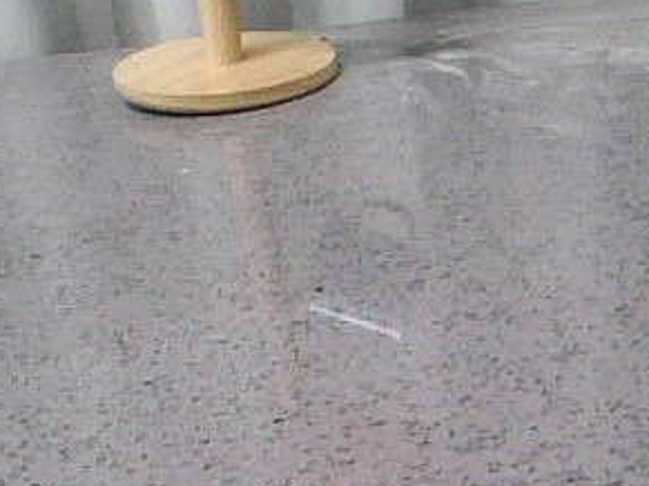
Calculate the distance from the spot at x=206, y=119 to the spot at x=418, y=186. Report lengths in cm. 17.0 cm.
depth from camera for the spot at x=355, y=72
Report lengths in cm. 64.1 cm.
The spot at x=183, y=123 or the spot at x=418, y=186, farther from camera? The spot at x=183, y=123.
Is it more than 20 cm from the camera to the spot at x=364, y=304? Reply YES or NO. YES.
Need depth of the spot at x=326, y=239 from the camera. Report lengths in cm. 41.4 cm.
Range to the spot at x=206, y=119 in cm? 58.8 cm.
